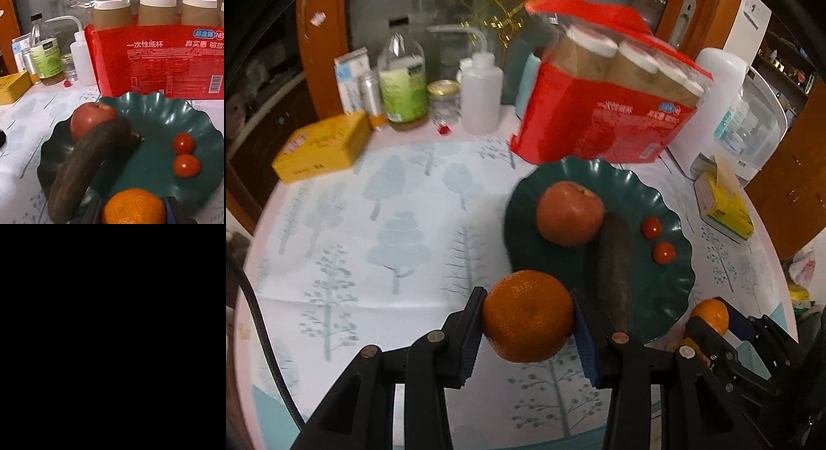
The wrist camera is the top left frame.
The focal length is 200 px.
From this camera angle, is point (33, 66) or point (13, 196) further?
point (33, 66)

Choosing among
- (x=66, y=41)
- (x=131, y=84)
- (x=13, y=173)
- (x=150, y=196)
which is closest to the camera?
(x=150, y=196)

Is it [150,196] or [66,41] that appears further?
[66,41]

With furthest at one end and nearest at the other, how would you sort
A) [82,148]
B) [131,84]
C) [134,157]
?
[131,84]
[134,157]
[82,148]

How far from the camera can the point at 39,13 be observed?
1.412ft

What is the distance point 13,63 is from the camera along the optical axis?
0.632 metres

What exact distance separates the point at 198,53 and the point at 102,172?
23.3 centimetres

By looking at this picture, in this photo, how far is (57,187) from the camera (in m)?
0.166

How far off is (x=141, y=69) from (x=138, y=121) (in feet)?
0.283

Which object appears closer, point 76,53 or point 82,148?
point 82,148

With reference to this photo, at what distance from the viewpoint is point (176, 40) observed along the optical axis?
10.73 inches

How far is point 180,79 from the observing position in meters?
0.318

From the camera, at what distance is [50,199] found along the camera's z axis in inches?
6.41

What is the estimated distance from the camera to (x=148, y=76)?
12.67 inches

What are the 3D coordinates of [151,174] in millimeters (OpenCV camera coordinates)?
(47, 74, 217)

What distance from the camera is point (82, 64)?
43.4 cm

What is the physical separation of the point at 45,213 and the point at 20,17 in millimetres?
591

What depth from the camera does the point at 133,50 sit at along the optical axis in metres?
0.292

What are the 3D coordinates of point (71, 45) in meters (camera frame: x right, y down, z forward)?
(-0.094, -0.156, 0.424)

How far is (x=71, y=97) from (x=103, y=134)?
0.805ft

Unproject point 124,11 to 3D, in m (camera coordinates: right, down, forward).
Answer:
(0.015, -0.153, 0.263)

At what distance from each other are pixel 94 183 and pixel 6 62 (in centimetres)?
64.9

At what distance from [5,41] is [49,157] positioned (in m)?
0.550
